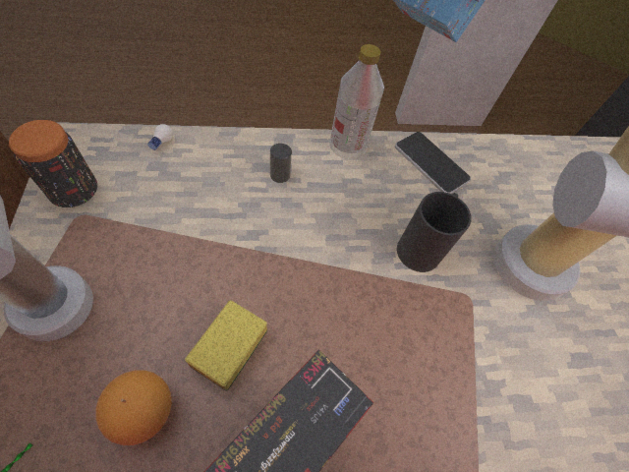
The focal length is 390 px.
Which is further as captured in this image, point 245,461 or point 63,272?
point 63,272

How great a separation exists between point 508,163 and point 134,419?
29.02 inches

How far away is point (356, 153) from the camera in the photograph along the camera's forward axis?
711 millimetres

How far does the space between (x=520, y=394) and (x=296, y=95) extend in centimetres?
154.1

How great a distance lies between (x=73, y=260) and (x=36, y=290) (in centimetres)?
12.8

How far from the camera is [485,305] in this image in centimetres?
59.5

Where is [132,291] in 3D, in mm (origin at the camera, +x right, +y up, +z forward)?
(-257, -78, 552)

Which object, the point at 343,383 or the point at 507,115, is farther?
the point at 507,115

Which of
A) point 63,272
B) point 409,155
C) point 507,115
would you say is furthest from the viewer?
point 507,115

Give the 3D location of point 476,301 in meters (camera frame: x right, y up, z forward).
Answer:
(0.246, -0.100, 0.597)

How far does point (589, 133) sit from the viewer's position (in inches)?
60.65

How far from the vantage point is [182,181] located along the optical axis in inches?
25.93

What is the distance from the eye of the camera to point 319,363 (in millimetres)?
329

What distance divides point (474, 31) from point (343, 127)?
3.384ft

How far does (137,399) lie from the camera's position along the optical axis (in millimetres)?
419

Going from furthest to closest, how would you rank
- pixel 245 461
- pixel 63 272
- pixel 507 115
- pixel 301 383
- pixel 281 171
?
1. pixel 507 115
2. pixel 281 171
3. pixel 63 272
4. pixel 301 383
5. pixel 245 461

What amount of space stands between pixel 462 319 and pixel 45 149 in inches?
24.50

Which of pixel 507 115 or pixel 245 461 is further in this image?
pixel 507 115

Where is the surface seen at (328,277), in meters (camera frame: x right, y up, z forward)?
(0.022, -0.063, 0.593)

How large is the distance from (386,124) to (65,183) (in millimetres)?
1411

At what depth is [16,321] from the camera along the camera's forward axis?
1.584 ft

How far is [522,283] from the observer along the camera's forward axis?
589 millimetres

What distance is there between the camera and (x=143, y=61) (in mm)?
1787
